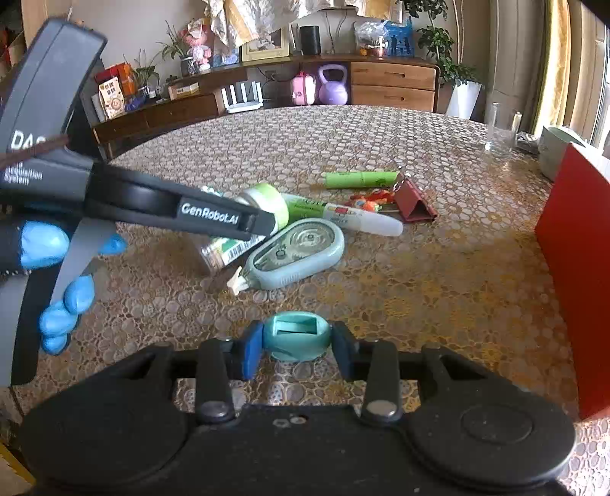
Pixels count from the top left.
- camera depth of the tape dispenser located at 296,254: 0.210m
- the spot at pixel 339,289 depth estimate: 0.201m
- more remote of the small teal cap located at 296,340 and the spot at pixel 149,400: the small teal cap located at 296,340
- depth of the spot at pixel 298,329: 0.134m
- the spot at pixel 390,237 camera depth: 0.233m
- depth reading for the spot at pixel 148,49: 1.449m
